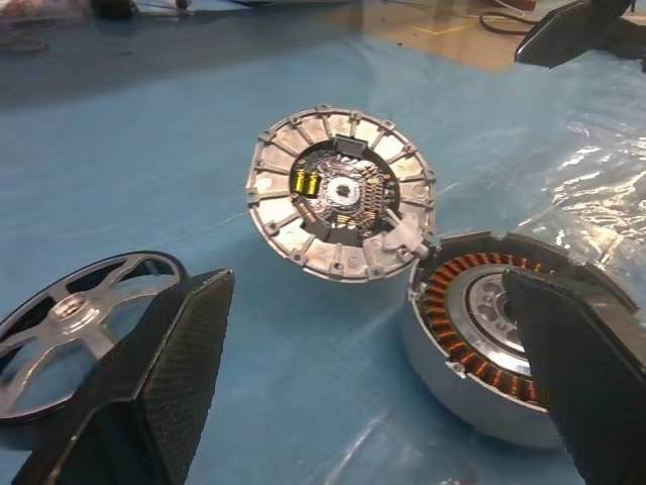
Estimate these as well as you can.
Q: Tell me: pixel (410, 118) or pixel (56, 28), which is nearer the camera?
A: pixel (410, 118)
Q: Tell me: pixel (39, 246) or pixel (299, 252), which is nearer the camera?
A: pixel (299, 252)
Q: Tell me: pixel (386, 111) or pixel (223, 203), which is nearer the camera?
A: pixel (223, 203)
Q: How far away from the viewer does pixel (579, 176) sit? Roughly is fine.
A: about 30 centimetres
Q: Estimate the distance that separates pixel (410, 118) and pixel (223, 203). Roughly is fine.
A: about 21 centimetres
